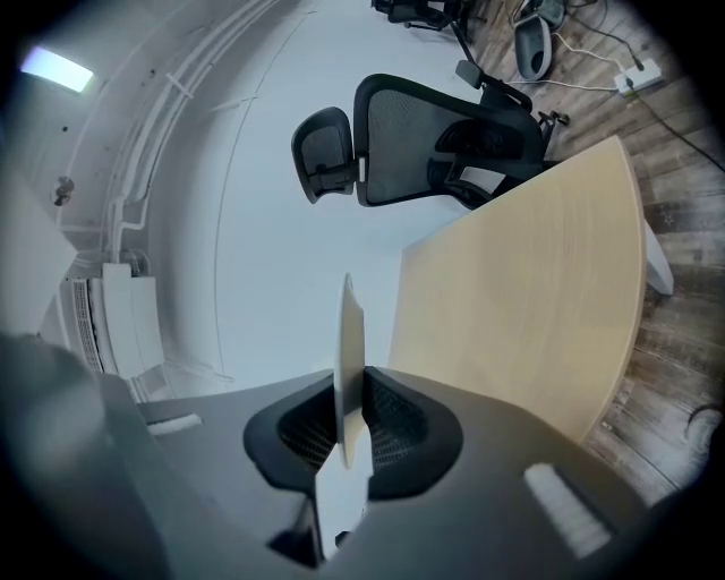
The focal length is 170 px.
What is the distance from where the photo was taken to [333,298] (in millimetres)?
1080

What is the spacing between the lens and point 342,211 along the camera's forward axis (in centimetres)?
101.3

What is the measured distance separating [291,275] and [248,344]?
70.1cm

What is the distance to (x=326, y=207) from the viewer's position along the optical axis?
101.7cm

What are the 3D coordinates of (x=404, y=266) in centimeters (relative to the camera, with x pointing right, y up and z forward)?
(23.6, 11.4, 91.4)

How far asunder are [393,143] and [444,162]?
9.33 inches

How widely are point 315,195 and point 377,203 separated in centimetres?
28.8

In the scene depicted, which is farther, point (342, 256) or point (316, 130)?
point (342, 256)

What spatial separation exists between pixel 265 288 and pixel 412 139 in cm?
118.3

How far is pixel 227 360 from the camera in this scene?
48.72 inches

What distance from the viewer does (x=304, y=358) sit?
1.15 meters

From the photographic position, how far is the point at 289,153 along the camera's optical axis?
989 millimetres

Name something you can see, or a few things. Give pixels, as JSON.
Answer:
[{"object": "plate", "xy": [349, 340]}, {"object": "table", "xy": [521, 305]}]

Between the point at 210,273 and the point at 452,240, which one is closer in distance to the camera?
the point at 452,240

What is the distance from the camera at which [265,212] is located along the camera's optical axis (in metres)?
1.05

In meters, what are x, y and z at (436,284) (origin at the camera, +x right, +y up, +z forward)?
(0.210, 0.008, 0.457)

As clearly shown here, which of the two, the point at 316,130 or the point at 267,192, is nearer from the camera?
the point at 316,130

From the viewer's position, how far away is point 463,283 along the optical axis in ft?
1.02
